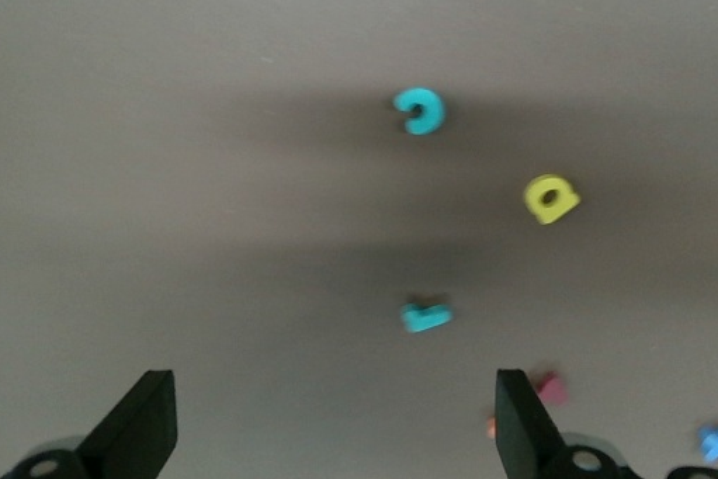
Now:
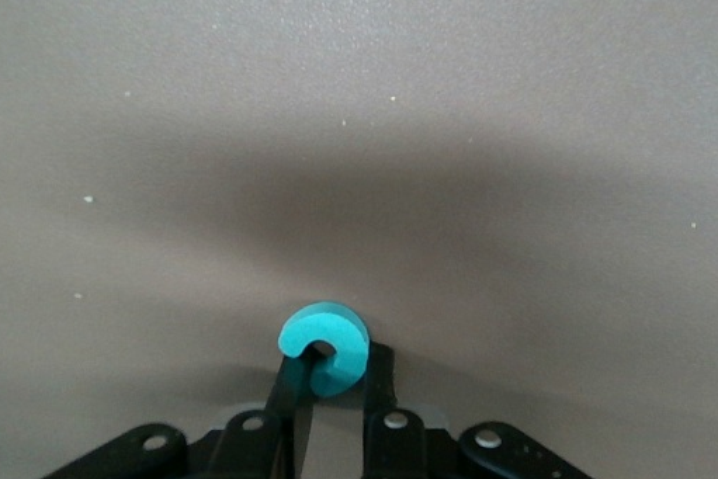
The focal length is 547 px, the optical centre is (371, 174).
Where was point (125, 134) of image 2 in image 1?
[276, 20]
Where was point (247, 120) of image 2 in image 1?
out of view
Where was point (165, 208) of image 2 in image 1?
[303, 55]
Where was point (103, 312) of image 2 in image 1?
[281, 117]
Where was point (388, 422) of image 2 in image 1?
on the gripper
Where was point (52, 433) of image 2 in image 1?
[266, 189]
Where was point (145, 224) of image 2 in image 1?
[294, 65]
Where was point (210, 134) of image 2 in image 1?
[318, 11]
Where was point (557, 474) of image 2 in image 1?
on the gripper
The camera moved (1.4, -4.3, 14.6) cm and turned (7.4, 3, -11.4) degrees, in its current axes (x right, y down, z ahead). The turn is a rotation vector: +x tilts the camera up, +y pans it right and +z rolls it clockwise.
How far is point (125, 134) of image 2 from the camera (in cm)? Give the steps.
Same point in image 1: (276, 20)
Lens distortion: small
Corrected for the turn = (276, 20) rotated by (-7.4, -3, 11.4) degrees = (274, 74)
Parallax in x = 274 - 125 = 149 px
Pixels from centre = 274 - 371 = -97 px
Depth = (focal length · move right - pixels from centre · move ahead) / parallax = (547 · 1.4 - (-97) · 14.6) / 149 = (765.8 - (-1416.2)) / 149 = 2182 / 149 = 14.6 cm
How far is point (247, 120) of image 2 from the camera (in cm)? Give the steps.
Same point in image 1: out of view, so can't triangulate
Depth ≈ 14.4 cm
